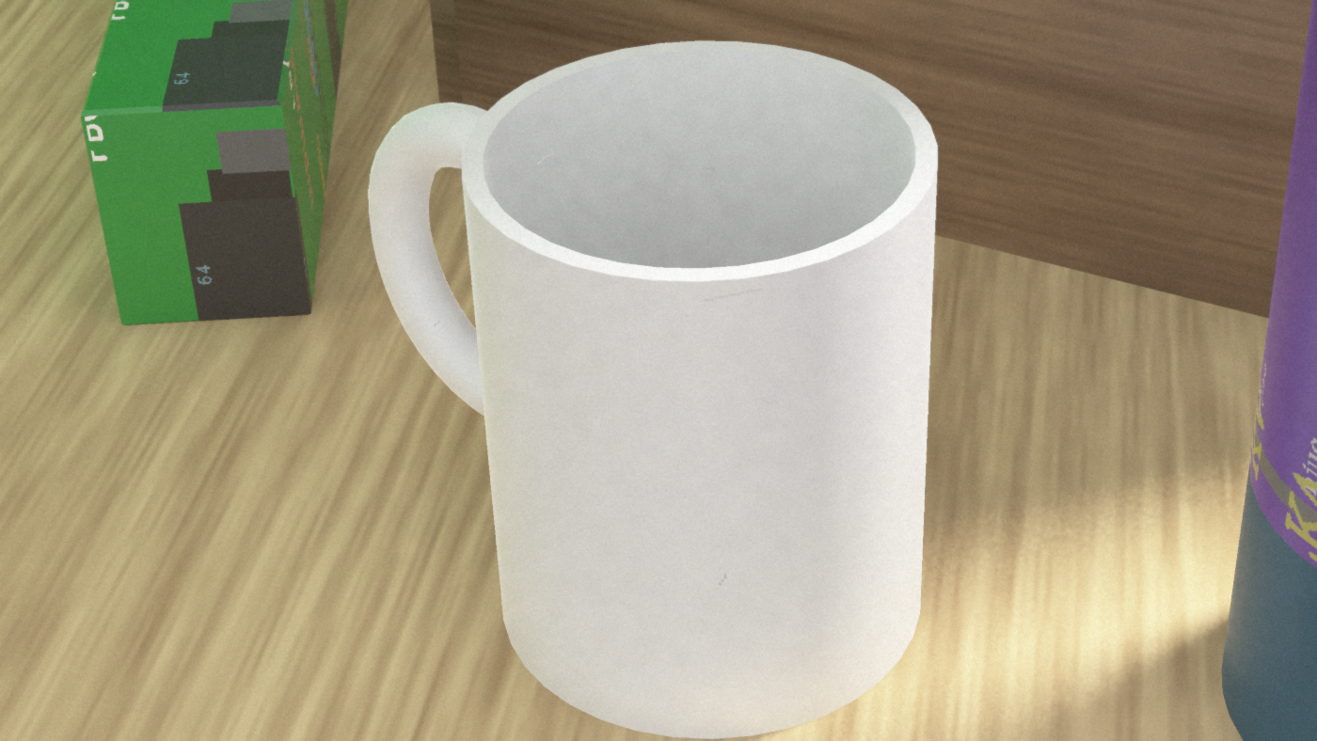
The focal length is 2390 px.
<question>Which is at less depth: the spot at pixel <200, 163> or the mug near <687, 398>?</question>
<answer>mug near <687, 398></answer>
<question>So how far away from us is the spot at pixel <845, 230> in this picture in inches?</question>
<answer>14.5</answer>
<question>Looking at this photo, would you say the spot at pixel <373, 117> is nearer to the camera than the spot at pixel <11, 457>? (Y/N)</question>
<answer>N</answer>
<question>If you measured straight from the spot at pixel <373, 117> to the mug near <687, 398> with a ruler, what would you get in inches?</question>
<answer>8.4</answer>
